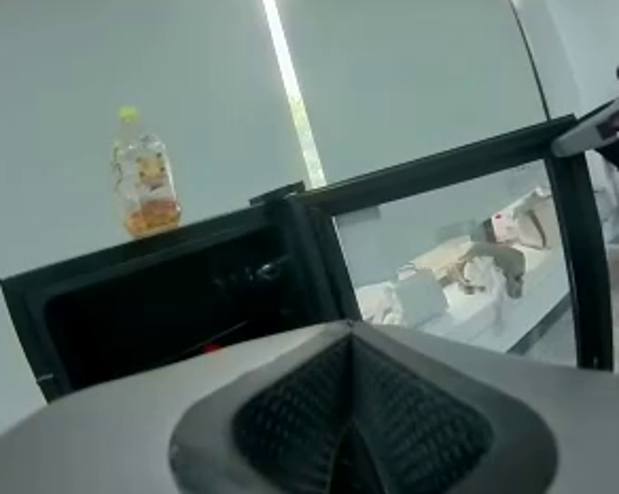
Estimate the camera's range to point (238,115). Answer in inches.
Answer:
41.6 in
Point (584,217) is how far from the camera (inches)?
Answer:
12.2 in
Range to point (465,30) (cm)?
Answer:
136.3 cm
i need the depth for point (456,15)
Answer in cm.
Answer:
133.4 cm
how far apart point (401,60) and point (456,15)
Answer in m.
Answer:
0.568 m
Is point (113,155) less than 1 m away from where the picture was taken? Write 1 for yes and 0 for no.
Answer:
1
